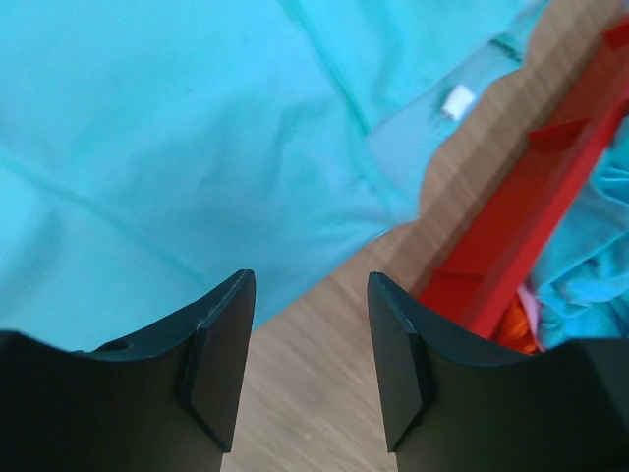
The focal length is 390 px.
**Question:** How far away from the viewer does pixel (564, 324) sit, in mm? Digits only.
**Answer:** 288

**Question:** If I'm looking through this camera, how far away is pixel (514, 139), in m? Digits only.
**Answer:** 0.317

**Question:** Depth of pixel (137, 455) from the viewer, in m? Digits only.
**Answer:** 0.062

